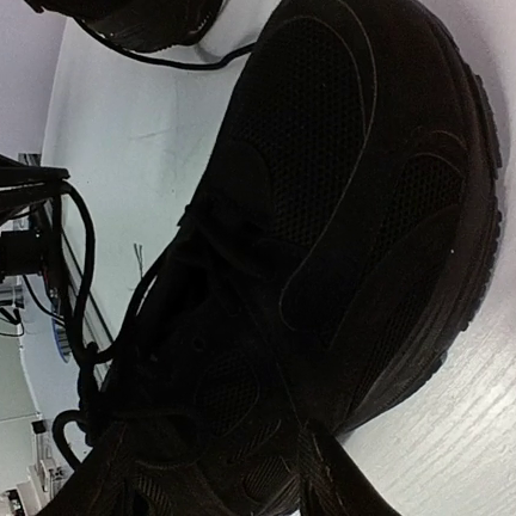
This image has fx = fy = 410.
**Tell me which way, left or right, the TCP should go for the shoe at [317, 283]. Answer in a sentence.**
In the photo, the shoe at [317, 283] is found to the right of the gripper.

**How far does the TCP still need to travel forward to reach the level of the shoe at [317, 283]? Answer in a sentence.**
The approach-axis offset between the TCP and the shoe at [317, 283] is 2.9 cm.

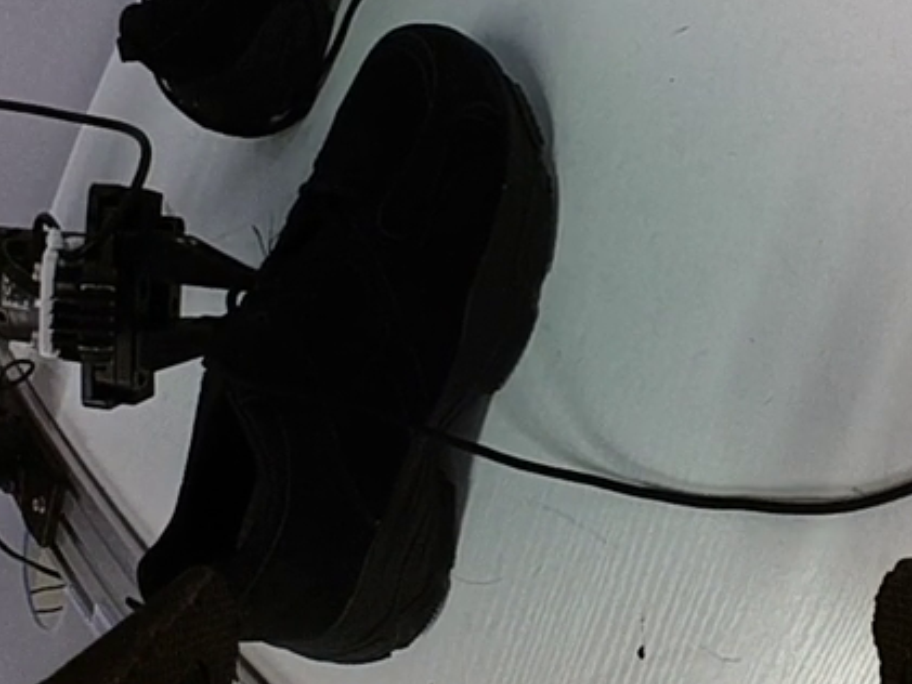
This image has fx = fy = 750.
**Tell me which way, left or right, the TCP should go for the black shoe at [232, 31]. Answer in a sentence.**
In the photo, the black shoe at [232, 31] is found to the left of the gripper.

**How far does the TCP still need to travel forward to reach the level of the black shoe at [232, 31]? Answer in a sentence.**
The approach-axis offset between the TCP and the black shoe at [232, 31] is 33.9 cm.

